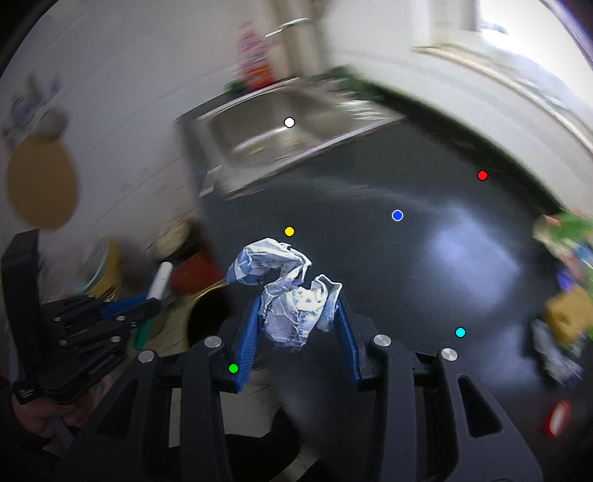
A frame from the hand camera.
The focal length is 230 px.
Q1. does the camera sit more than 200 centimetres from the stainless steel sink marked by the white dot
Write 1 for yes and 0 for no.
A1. 0

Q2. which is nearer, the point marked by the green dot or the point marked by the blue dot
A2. The point marked by the green dot

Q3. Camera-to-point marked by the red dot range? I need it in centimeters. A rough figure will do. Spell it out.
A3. Twenty-nine centimetres

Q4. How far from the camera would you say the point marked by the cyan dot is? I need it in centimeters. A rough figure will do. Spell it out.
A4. Nineteen centimetres

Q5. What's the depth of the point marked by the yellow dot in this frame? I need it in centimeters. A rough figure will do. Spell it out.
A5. Thirty centimetres

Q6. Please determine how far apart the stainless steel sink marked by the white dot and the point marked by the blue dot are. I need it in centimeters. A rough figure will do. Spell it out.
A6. Sixty-two centimetres

